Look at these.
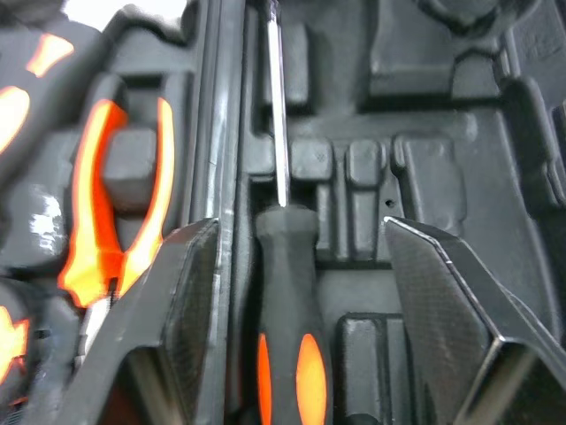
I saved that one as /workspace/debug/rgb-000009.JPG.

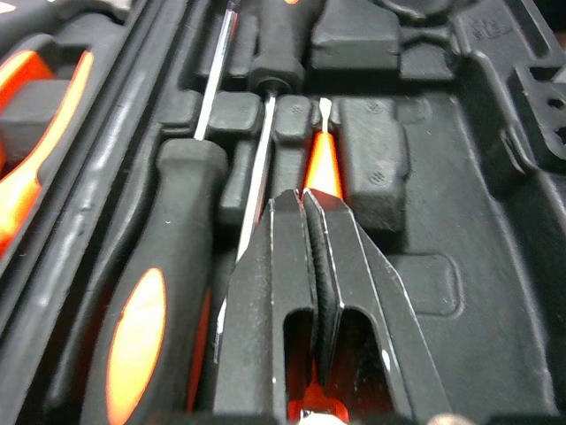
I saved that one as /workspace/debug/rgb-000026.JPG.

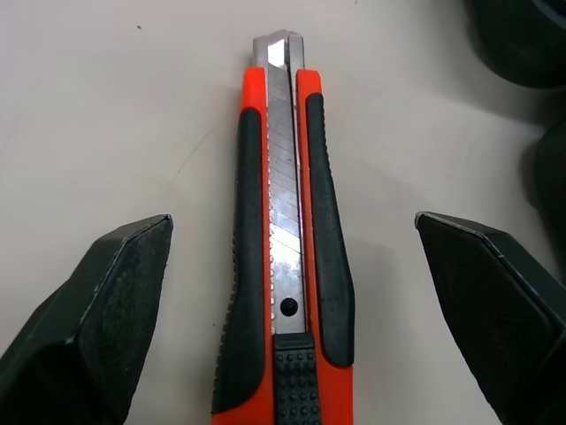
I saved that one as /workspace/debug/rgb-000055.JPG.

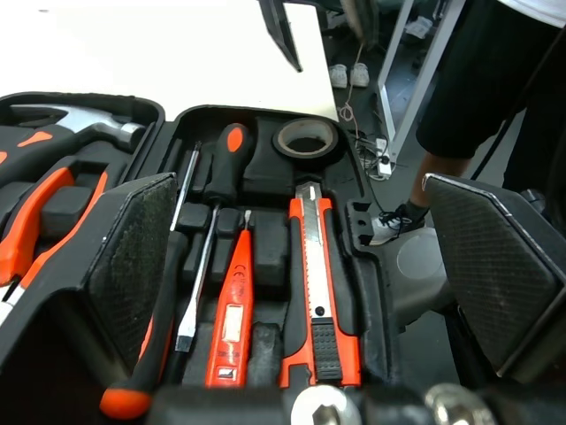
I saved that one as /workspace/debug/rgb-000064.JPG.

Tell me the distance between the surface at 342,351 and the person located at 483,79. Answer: I get 26.0 inches.
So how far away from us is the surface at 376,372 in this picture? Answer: The surface at 376,372 sits about 6.1 inches away.
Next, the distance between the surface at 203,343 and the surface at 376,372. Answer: They're about 3.2 inches apart.
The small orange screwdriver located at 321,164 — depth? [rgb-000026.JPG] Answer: It's 4.4 inches away.
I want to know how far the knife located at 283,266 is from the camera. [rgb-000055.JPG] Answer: Depth: 3.7 inches.
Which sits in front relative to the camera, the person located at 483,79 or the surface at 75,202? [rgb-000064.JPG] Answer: The surface at 75,202 is in front.
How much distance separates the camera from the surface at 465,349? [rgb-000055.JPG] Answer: About 3.0 inches from the camera.
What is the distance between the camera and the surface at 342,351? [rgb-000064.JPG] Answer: The camera is 6.4 inches from the surface at 342,351.
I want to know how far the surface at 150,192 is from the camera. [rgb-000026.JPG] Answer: I'd say 4.3 inches.
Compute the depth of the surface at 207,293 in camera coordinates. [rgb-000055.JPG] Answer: 4.2 inches or so.
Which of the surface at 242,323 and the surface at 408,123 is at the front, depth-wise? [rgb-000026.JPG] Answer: The surface at 242,323 is in front.
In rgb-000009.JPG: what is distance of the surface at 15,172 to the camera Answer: 5.4 inches, roughly.
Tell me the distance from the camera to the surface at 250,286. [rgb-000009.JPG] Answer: Approximately 4.7 inches.
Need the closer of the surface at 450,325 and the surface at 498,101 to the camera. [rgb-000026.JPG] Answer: The surface at 450,325, it seems.
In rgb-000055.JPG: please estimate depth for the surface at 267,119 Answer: Maybe 4.4 inches.
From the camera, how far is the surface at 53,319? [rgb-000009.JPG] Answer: Roughly 4.8 inches.
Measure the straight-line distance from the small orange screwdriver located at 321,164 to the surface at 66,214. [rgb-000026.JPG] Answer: That's roughly 3.1 inches.
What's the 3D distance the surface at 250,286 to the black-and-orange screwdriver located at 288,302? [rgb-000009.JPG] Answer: That's roughly 0.7 inches.
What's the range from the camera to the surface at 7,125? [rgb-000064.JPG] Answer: Depth: 10.5 inches.
